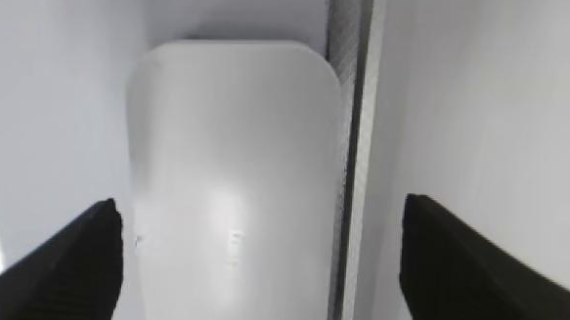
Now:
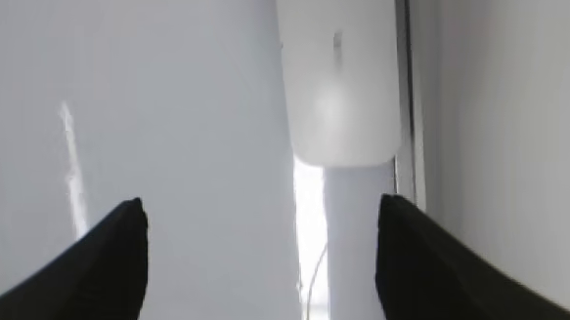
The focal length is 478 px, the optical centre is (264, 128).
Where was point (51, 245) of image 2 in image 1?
out of view
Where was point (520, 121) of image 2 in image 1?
hidden
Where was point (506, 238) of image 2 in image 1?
out of view
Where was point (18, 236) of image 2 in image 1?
out of view
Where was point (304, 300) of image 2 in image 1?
out of view
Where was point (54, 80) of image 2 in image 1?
out of view
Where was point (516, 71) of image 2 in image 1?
[506, 230]
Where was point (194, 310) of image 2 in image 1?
out of view
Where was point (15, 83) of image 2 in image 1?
out of view
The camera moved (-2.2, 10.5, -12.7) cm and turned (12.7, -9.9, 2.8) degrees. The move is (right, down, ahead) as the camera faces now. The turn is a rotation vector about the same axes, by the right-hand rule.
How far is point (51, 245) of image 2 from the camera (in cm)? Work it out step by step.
In image 1: out of view, so can't triangulate
Depth by eye ~ 35.5 cm
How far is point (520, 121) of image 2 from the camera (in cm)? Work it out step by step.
In image 1: hidden, so can't triangulate
Depth by eye ~ 28.6 cm
